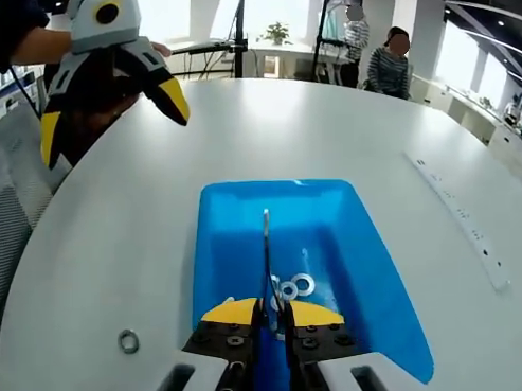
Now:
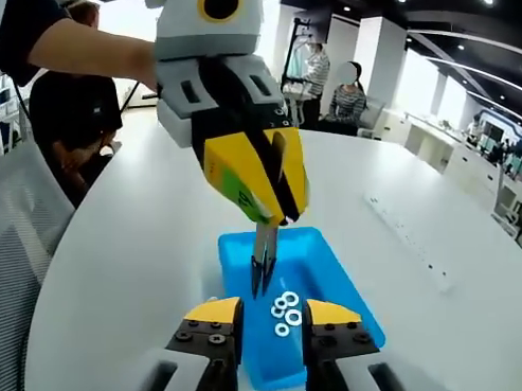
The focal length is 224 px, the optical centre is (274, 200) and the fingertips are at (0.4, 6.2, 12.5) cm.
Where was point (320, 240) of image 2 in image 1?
[352, 197]
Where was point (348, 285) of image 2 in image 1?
[386, 261]
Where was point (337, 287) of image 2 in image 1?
[369, 263]
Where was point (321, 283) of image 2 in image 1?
[347, 258]
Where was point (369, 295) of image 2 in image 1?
[410, 275]
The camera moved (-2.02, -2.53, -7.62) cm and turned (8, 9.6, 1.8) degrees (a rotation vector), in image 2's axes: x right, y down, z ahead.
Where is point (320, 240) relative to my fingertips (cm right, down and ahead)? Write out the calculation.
In image 1: (352, 197)
Lens distortion: small
Corrected for the turn = (352, 197) rotated by (-8, -9.6, -1.8) degrees = (313, 226)
Disparity in y = 226 - 240 = -14 px
Pixels from centre = 226 - 200 = 26 px
Depth = (focal length * move down - pixels from centre * move ahead) / disparity = (224 * (-2.53) - 26 * (-7.62)) / (-14) = (-566.72 - (-198.12)) / (-14) = -368.6 / (-14) = 26.3 cm
Right of the camera = (x - centre x) * depth / focal length = (320 - 274) * 26.3 / 224 = 5.4 cm
Down from the camera = (y - centre y) * depth / focal length = (240 - 200) * 26.3 / 224 = 4.7 cm
Offset = (right, down, depth) - fingertips = (5.4, 4.7, 26.3) - (0.4, 6.2, 12.5) = (5.0, -1.5, 13.8) cm
Between the fingers? no
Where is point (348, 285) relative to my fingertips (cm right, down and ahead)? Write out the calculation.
In image 1: (386, 261)
Lens distortion: too large to triangulate
Estimated depth ≈ 20.8 cm
Right of the camera ≈ 7.5 cm
Down from the camera ≈ 8.7 cm
Offset = (right, down, depth) - fingertips = (7.5, 8.7, 20.8) - (0.4, 6.2, 12.5) = (7.1, 2.5, 8.3) cm
Between the fingers? no
